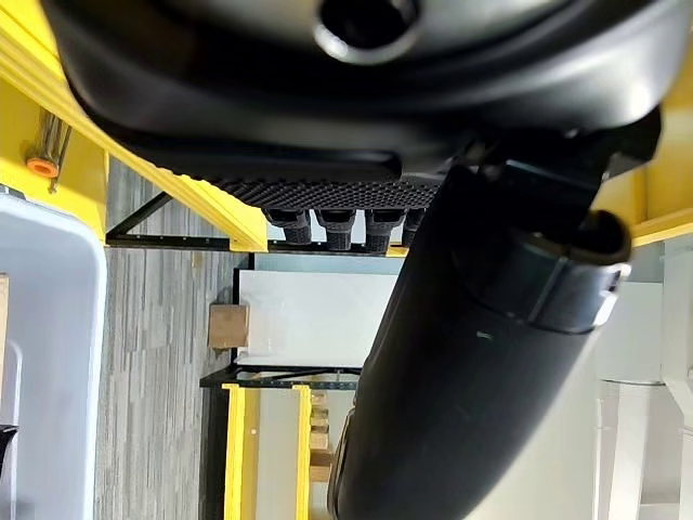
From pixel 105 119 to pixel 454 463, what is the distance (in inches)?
3.56

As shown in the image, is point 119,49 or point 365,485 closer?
point 119,49

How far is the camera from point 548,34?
3.7 centimetres

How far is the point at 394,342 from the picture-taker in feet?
0.21

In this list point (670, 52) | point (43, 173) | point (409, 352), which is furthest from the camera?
point (43, 173)

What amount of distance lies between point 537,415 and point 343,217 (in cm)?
8.6

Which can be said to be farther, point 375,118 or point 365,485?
point 365,485

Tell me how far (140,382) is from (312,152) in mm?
1478

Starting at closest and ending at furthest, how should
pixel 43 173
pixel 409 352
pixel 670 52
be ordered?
pixel 670 52
pixel 409 352
pixel 43 173

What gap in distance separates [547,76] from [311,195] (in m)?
0.06

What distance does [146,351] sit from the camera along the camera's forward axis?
1248mm

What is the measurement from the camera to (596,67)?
4.0 cm

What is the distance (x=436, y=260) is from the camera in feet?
0.19

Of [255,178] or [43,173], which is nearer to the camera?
[255,178]

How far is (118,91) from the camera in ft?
0.16

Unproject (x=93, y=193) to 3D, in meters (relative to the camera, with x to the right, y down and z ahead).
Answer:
(-0.607, -0.185, 0.738)

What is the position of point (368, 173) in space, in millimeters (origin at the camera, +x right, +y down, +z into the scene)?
(1, -18, 60)

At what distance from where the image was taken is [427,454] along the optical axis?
0.226 feet

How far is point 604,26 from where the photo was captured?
36mm

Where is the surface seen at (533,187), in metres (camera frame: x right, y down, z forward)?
(0.026, -0.013, 0.049)

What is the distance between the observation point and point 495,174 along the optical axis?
0.05 metres

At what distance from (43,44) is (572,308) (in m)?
0.34

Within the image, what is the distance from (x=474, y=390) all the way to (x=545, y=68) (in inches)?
1.95
